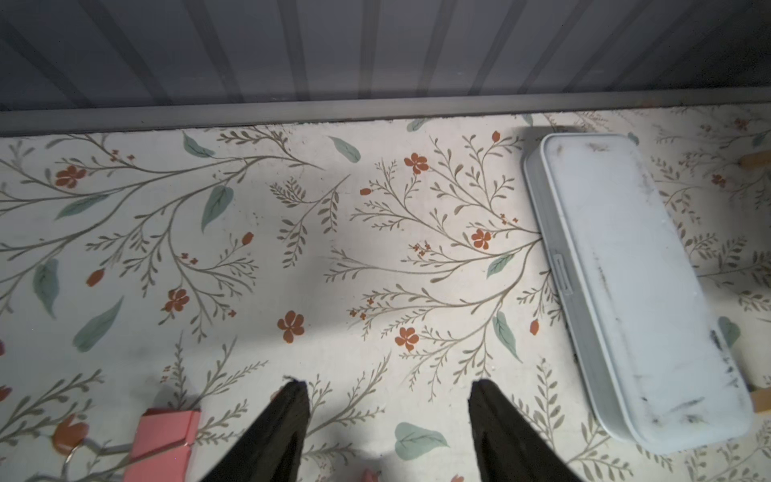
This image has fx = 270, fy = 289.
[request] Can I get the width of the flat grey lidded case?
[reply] about 91 millimetres
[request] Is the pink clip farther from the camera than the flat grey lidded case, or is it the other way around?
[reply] the flat grey lidded case
